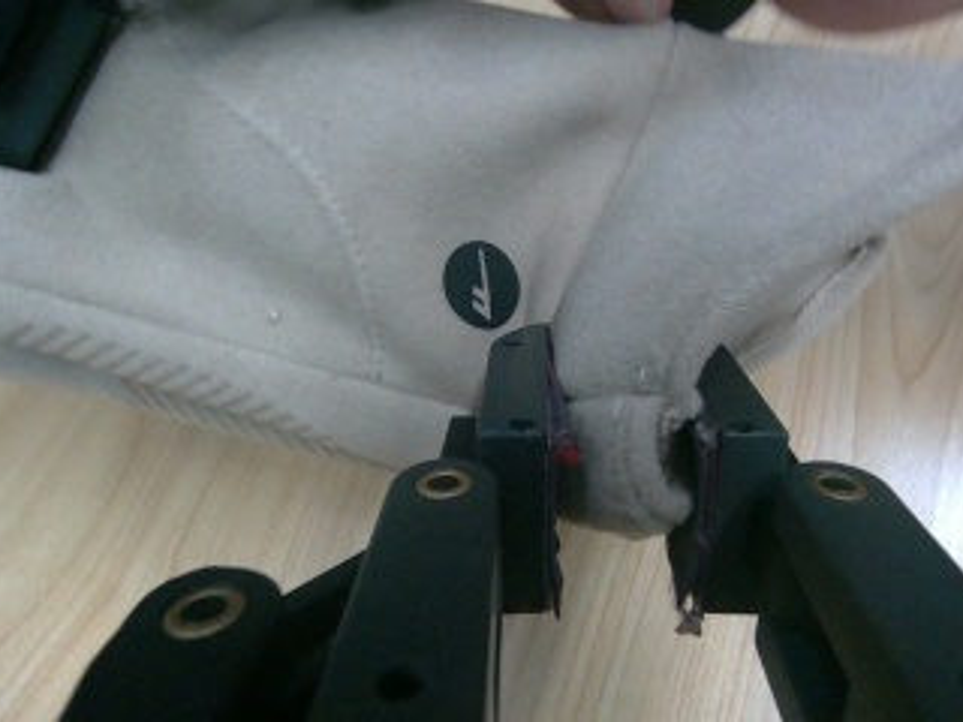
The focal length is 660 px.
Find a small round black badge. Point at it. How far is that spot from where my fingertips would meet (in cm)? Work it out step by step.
Where the fingertips would meet: at (597, 404), depth ≈ 11.4 cm
Small round black badge: at (483, 281), depth ≈ 11.3 cm
Ahead = object depth − fingertip depth = 11.3 − 11.4 = -0.1 cm
Right of the fingertips ≈ -2.0 cm
Down from the fingertips ≈ -2.1 cm
Total distance = √(ahead² + right² + down²) = √((-0.1)² + (-2.0)² + (-2.1)²) = 2.9 cm
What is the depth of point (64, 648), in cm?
18.0
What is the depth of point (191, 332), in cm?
11.0
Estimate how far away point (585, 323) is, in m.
0.10
